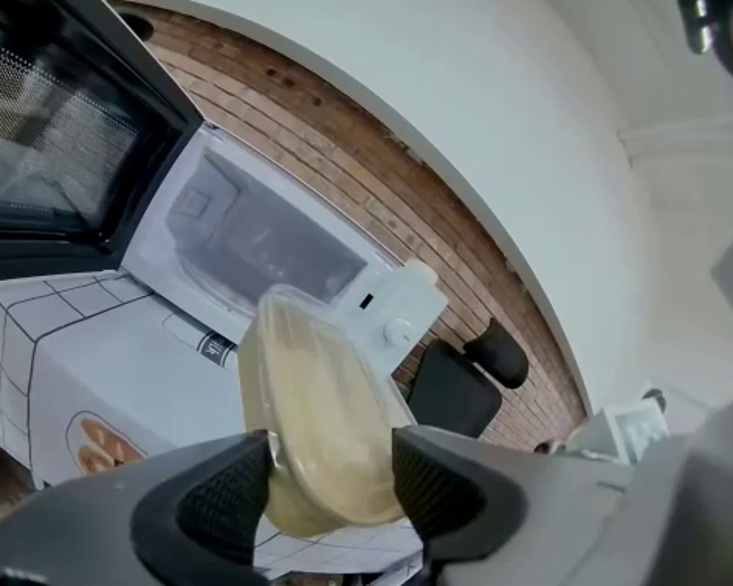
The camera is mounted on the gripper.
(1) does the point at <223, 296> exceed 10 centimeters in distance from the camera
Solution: Yep.
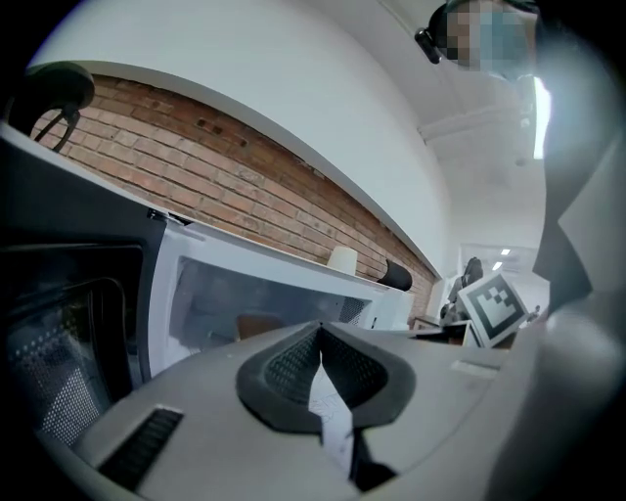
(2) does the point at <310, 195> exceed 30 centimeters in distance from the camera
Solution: Yep.
